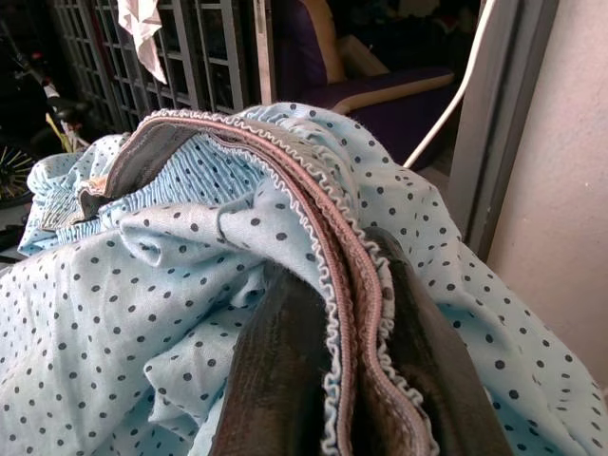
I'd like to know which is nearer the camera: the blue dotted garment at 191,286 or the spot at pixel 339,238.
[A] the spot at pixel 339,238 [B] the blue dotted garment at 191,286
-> A
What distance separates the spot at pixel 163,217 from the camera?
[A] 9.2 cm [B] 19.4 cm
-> A
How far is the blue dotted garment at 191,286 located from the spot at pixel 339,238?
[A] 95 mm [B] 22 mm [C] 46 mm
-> C
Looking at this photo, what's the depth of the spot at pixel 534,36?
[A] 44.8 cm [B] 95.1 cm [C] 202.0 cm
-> A
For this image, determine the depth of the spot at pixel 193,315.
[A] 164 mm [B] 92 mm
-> B
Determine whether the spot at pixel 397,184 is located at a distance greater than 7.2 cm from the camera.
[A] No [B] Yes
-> B
